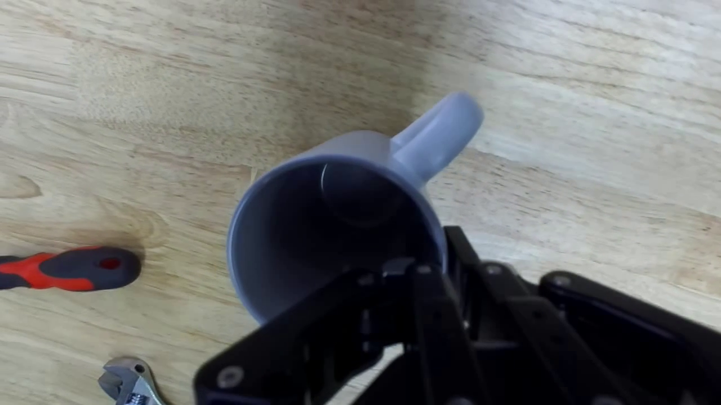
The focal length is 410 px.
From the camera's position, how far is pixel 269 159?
0.279 meters

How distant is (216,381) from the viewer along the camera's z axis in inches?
3.24

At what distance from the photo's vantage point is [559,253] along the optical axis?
284 millimetres

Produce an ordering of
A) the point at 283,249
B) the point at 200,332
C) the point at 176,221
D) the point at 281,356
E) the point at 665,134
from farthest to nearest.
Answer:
1. the point at 200,332
2. the point at 176,221
3. the point at 665,134
4. the point at 283,249
5. the point at 281,356

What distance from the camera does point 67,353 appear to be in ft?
1.112

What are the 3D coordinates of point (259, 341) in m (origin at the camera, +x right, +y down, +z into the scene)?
(-0.023, 0.031, 0.094)

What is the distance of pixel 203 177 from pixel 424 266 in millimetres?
208

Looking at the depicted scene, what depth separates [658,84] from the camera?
24.9 cm

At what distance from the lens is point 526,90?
0.255 metres

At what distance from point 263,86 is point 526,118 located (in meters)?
0.169

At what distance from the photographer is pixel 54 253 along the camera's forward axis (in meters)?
0.312

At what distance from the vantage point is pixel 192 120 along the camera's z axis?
27.6 centimetres

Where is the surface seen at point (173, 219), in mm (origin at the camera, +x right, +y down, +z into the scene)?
(-136, 11, 297)

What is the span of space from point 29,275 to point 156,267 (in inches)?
3.19

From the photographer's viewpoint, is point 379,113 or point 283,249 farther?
point 379,113

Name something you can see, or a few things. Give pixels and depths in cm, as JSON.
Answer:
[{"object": "mug", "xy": [333, 225], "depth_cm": 27.2}]

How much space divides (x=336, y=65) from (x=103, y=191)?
189 mm

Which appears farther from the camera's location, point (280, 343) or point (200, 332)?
point (200, 332)
